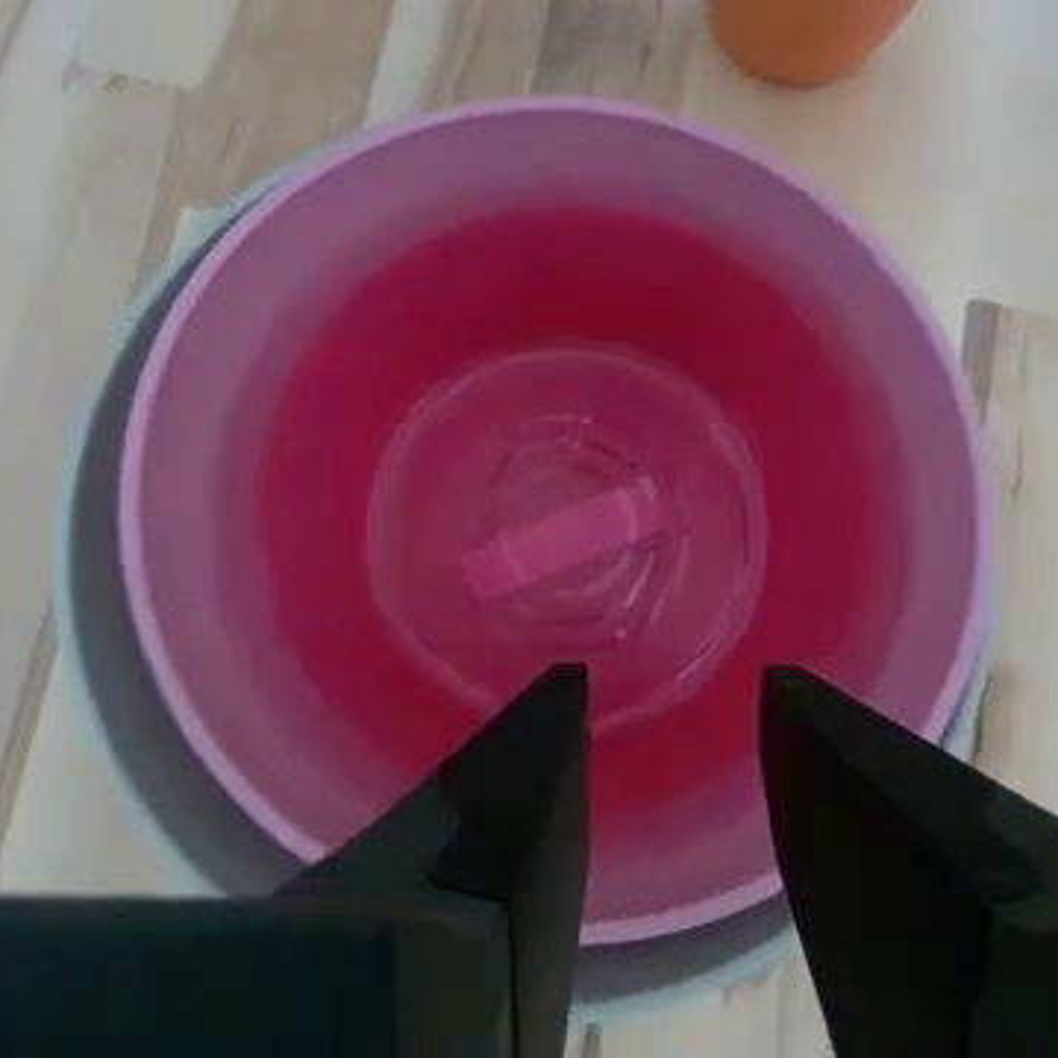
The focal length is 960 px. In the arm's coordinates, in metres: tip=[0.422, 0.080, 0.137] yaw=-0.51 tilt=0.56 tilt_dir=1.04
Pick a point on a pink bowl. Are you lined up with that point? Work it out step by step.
Pink bowl: at (551, 424)
Going straight down, the gripper lands at: (624, 713)
Error right in the picture ≈ -0.017 m
Error up in the picture ≈ 0.068 m
Picture right, in the arm's axes = (cos(yaw), sin(yaw)) = (cos(-0.51), sin(-0.51)) = (0.873, -0.488)
Picture up, in the arm's axes = (-sin(yaw), cos(yaw)) = (0.488, 0.873)
Move = error right × picture right + error up × picture up = -0.017 × (0.873, -0.488) + 0.068 × (0.488, 0.873) = (0.018, 0.068) m
Goal = tip + move = (0.422, 0.080) + (0.018, 0.068) = (0.440, 0.148) m
Distance to move = √(0.018² + 0.068²) = 0.070 m
Lined up (within 0.02 m)? 0.070 ≥ 0.02, so no
